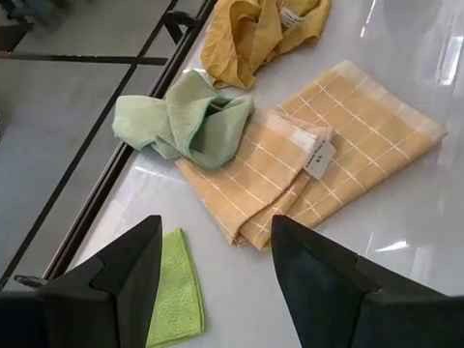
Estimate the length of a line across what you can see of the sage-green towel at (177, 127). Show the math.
True size ≈ 16.3 cm
Opposite edges: (168, 158), (195, 72)
Size in pixels = √((195 − 168)² + (158 − 72)²) = 90 px
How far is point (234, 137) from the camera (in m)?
0.468
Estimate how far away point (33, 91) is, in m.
2.875
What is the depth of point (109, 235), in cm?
54.0
